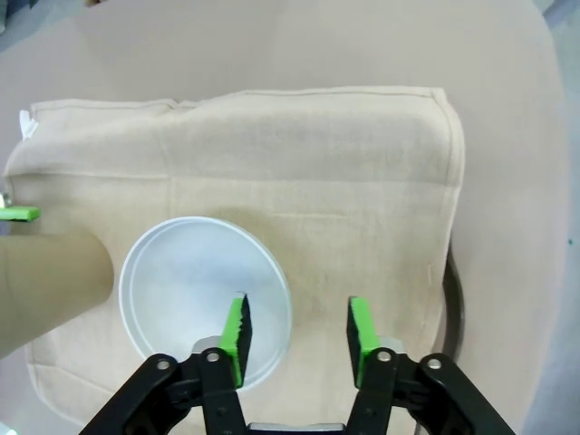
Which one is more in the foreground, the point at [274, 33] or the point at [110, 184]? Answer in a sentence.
Comparing the point at [274, 33] with the point at [110, 184], the nearer to the camera is the point at [274, 33].
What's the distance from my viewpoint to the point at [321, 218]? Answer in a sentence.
The picture puts the point at [321, 218] at a depth of 0.217 m.
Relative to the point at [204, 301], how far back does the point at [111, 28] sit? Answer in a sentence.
The point at [111, 28] is more remote from the camera than the point at [204, 301] by 0.046 m.
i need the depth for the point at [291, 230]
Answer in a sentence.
In this image, the depth of the point at [291, 230] is roughly 0.222 m.
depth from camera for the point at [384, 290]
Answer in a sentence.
From the lens, the point at [384, 290] is about 0.212 m away.
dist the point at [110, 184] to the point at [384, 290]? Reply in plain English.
Straight-line distance, the point at [110, 184] to the point at [384, 290]: 0.236 m.
